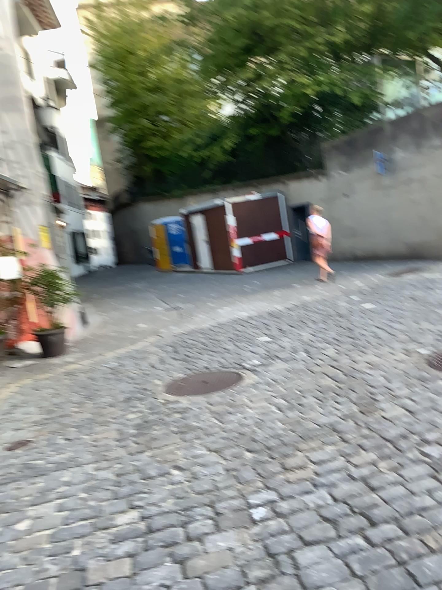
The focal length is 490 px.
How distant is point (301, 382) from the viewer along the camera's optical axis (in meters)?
3.92

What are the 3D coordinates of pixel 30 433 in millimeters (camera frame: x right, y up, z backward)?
(-1455, -1107, -3746)

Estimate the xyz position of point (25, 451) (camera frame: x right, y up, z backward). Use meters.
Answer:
(-1.34, -1.12, -3.38)

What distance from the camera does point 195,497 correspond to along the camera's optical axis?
2436mm

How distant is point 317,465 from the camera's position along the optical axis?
257cm

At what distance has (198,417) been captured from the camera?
354cm

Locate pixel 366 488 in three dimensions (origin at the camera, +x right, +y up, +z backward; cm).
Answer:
(68, -93, -228)

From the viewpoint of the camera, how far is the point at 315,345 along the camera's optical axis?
16.3ft

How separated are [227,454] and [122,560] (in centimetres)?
96

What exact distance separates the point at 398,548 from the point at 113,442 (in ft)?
6.58

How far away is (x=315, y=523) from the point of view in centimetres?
209

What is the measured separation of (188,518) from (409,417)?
149cm

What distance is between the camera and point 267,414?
133 inches

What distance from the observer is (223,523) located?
7.19 feet

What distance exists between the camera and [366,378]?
12.3 ft

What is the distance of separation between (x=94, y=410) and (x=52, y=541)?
6.00 feet
